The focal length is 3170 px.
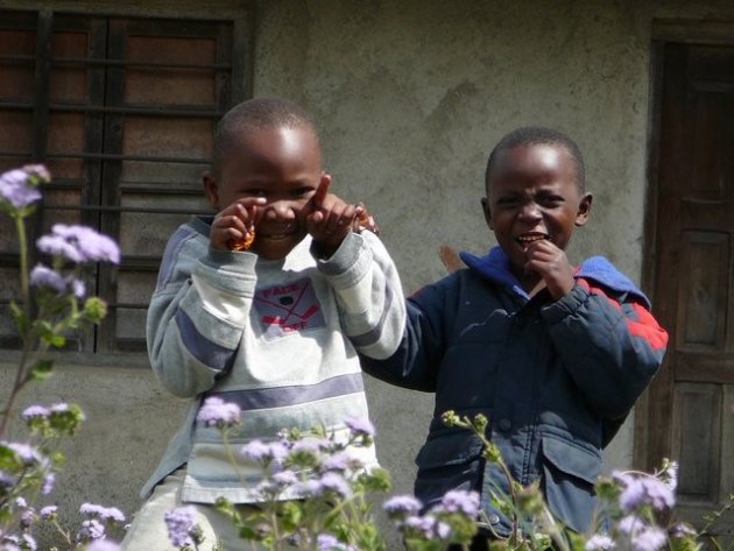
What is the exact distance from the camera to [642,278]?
42.5 ft

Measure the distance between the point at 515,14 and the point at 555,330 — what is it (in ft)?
21.2

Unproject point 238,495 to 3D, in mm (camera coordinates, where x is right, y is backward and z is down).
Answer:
(-235, -5773, 401)

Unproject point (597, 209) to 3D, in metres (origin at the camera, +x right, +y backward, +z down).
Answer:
(0.92, -12.73, -0.27)

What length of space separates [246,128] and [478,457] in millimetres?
911

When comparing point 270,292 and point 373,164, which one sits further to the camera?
point 373,164

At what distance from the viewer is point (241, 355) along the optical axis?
5.91 m

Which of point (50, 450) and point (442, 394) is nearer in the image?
point (50, 450)

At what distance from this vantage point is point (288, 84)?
12672 millimetres

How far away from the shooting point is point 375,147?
41.7ft

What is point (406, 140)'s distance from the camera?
12.7 metres

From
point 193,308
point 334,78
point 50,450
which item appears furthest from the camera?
point 334,78

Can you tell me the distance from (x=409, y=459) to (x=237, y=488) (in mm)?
6837

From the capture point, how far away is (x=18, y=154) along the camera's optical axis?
42.4 feet

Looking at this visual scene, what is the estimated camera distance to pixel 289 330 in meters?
6.00

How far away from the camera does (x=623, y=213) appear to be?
12.8 m

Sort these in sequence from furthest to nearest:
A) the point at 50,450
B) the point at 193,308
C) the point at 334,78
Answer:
the point at 334,78 → the point at 193,308 → the point at 50,450

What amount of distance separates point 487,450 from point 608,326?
1.51 m

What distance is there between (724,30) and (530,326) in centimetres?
654

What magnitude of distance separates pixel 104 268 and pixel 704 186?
2522 mm

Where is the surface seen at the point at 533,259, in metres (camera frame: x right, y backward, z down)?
(0.34, -6.42, -0.03)

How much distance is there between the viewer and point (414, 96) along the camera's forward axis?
1273cm

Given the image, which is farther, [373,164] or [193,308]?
[373,164]
